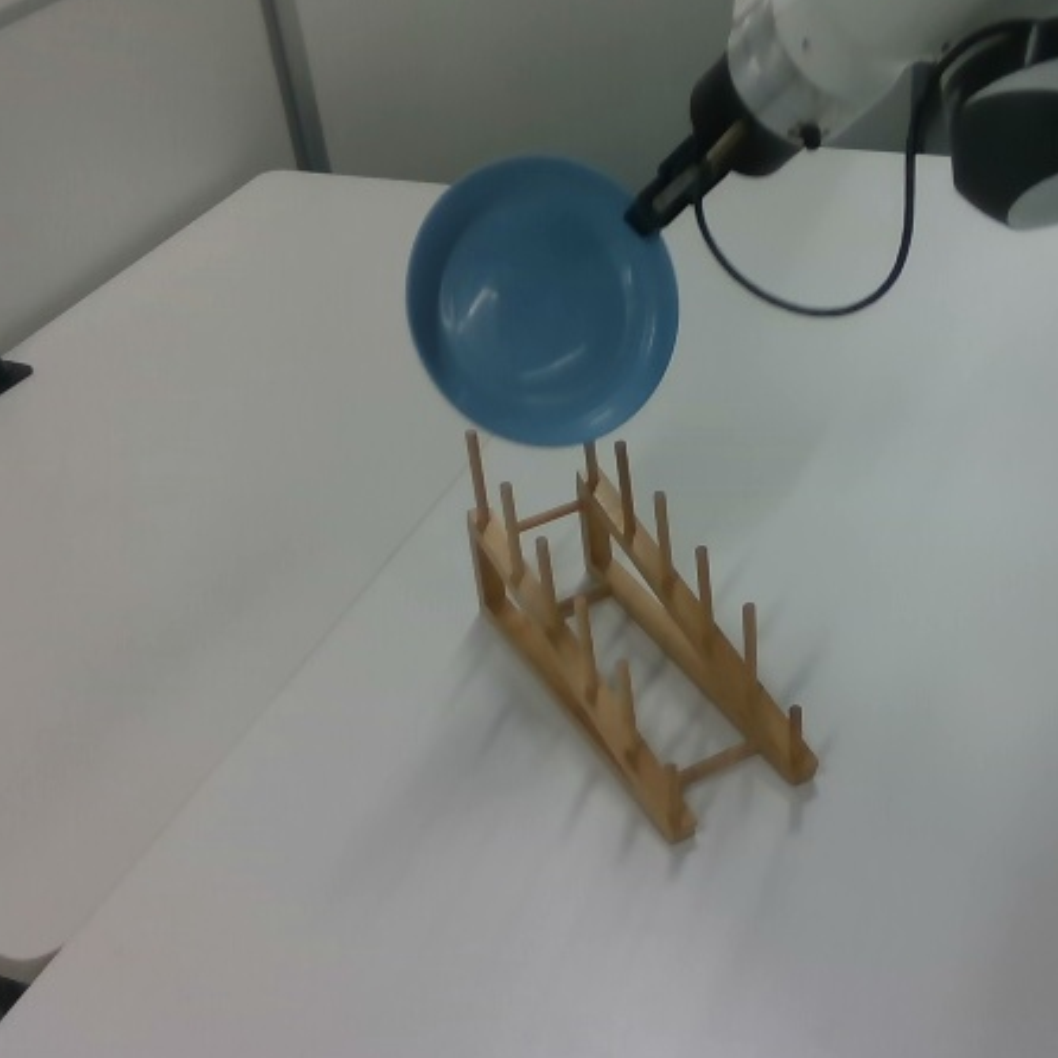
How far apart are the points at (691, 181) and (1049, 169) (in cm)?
23.4
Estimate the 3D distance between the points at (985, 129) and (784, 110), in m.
0.117
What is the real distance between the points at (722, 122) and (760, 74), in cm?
5.2
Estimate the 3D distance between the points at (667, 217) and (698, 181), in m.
0.029
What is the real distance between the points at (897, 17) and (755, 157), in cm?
14.8
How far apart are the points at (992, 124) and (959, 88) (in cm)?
3.6
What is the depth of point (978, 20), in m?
0.781
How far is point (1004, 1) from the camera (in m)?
0.774
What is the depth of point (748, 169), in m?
0.884
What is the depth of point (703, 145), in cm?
88.2
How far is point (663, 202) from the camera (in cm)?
90.4
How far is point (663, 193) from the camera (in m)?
0.903
